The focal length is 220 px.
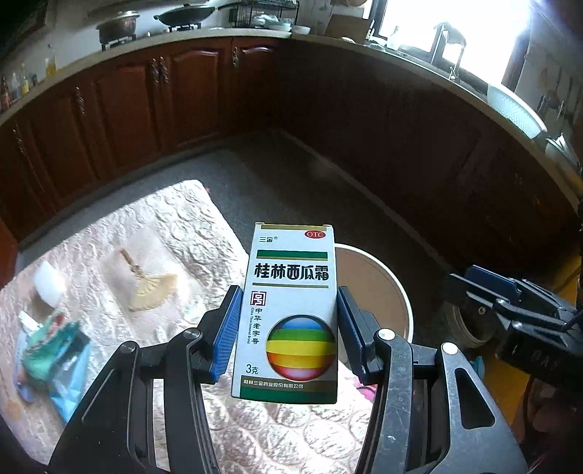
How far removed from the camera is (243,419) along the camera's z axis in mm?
148

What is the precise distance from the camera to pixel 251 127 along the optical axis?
1.400 meters

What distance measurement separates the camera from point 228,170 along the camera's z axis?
1234 millimetres

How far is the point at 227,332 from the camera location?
0.273 ft

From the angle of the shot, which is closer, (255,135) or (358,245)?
(358,245)

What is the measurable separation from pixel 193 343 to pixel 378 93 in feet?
3.812

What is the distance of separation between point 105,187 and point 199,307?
1.235 m

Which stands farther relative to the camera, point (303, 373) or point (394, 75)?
point (394, 75)

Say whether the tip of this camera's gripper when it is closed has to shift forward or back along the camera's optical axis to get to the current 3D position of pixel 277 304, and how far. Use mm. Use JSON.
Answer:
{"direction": "back", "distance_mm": 27}

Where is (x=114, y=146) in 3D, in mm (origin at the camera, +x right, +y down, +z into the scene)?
(-900, -481, 832)

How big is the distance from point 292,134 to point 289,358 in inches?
62.13

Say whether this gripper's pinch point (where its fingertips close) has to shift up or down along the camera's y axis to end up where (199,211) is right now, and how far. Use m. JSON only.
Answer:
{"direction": "up", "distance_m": 0.074}

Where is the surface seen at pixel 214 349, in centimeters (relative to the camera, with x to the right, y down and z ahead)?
(-2.6, 3.9, 6.9)

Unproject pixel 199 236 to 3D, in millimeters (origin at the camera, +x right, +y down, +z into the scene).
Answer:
(-114, -3, 273)

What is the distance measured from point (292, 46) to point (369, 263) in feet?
4.505

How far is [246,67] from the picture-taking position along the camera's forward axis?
40.03 inches

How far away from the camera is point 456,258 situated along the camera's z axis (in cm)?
92.8

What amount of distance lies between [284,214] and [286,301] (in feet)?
3.232

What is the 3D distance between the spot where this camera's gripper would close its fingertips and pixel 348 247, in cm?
30.5

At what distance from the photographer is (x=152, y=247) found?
0.835 feet

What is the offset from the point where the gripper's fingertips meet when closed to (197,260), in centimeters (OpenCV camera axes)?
(-10.9, -0.9, 12.3)

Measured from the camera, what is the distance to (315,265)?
115mm

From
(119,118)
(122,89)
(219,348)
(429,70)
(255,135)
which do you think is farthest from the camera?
(255,135)

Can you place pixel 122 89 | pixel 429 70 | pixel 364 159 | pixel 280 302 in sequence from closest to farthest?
1. pixel 280 302
2. pixel 429 70
3. pixel 122 89
4. pixel 364 159

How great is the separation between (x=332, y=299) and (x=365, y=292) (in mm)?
374

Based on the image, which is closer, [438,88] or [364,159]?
[438,88]

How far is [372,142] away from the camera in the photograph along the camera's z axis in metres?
1.035
